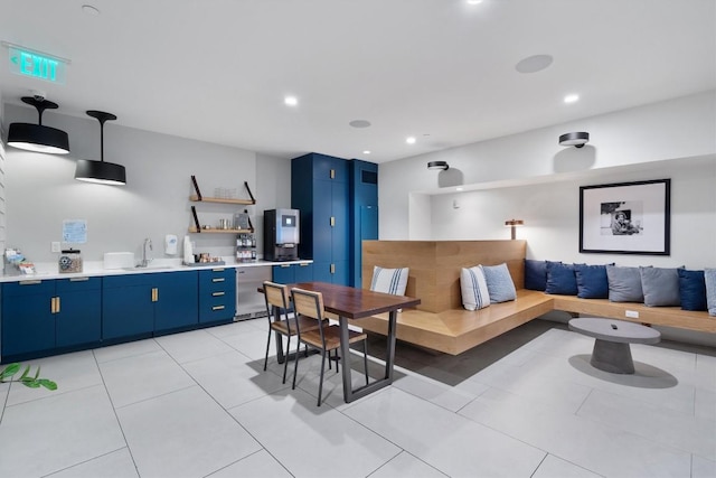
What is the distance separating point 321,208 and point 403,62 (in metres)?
3.52

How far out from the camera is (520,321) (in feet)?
12.7

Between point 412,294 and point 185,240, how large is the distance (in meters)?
3.46

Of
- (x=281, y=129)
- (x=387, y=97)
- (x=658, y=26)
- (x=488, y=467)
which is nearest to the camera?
(x=488, y=467)

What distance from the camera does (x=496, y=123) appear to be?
4480 mm

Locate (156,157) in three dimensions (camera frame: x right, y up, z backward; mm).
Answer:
(-2893, 1170, -4855)

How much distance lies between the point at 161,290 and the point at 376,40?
3.88m

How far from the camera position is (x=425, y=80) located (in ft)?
10.8

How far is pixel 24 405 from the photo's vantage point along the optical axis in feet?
8.71

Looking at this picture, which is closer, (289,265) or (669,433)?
(669,433)

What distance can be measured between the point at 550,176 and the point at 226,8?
4.30 metres

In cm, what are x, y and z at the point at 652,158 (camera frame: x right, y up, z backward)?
(331, 90, -380)

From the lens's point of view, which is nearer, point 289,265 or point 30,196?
point 30,196

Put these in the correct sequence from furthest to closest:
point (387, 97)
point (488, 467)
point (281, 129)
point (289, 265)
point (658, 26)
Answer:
point (289, 265) → point (281, 129) → point (387, 97) → point (658, 26) → point (488, 467)

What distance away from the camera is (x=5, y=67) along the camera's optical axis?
9.87 feet

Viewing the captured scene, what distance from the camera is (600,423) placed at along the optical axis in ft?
7.85

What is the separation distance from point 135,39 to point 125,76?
2.41 feet

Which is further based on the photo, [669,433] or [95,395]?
[95,395]

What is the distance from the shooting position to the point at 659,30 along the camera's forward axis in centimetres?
253

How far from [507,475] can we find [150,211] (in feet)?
16.7

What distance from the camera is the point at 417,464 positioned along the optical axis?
1986mm

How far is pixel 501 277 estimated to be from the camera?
14.5 feet

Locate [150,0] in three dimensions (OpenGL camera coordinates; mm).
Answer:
(-1347, 1546, -2199)
